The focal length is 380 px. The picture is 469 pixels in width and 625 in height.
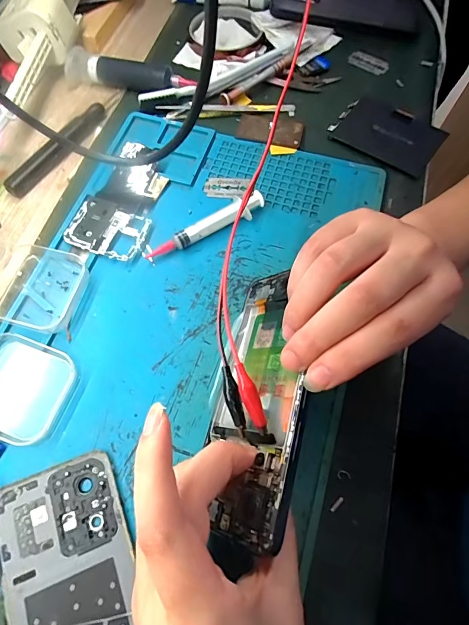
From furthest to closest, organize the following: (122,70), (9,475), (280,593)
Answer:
1. (122,70)
2. (9,475)
3. (280,593)

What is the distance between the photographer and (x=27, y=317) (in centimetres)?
27.0

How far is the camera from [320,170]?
0.34 m

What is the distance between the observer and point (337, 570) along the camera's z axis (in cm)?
22.7

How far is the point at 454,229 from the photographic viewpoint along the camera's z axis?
27.1 centimetres

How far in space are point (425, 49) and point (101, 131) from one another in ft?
1.10

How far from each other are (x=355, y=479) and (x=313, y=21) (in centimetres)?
43.0

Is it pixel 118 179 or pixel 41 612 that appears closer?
pixel 41 612

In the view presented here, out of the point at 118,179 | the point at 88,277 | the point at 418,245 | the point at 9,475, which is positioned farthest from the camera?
the point at 118,179

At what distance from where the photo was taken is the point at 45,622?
20.3 cm

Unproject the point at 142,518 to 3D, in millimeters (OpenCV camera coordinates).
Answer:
(-35, 77, 145)

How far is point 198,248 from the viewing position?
0.993ft

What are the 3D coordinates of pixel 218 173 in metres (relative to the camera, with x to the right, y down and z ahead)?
(-0.015, -0.125, 0.333)

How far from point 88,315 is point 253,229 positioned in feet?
0.48

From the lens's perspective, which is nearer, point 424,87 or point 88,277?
point 88,277

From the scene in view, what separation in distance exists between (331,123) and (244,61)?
0.11m

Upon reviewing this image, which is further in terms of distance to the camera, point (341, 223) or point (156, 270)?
point (156, 270)

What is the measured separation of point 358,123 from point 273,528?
13.37 inches

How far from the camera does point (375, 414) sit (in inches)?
10.24

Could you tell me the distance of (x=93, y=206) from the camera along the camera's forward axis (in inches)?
12.21

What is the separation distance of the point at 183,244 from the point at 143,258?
0.112ft

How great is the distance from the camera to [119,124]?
35.6 centimetres

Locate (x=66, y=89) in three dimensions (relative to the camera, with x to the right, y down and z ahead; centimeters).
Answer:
(-17.9, -23.7, 37.7)
